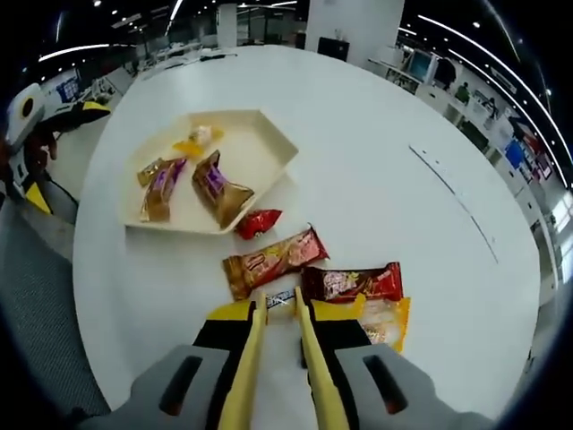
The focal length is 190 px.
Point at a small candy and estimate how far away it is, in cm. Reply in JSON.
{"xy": [249, 270], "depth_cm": 13.9}
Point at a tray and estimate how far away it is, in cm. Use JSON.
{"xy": [257, 152], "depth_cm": 22.2}
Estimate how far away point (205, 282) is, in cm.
14.3
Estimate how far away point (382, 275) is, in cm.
14.2
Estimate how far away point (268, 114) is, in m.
0.294
